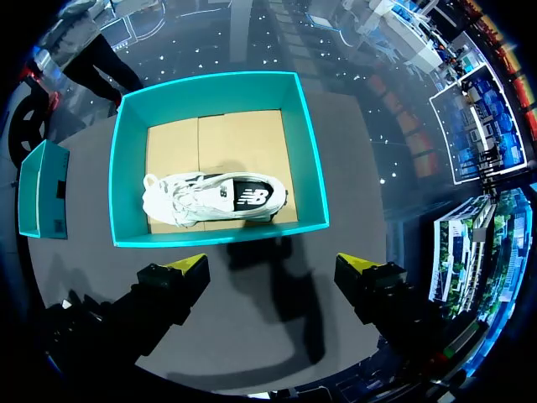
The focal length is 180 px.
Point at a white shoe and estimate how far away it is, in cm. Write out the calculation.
Position in the image: (215, 196)
Edge pixels: (215, 174), (215, 221)
Size in pixels = 221 − 174 = 47 px
Real size ≈ 7.9 cm
Depth = focal length × real size / size in pixels = 180 × 7.9 / 47 = 30.3 cm
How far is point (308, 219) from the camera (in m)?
0.336
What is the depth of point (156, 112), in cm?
31.7
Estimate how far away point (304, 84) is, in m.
0.478
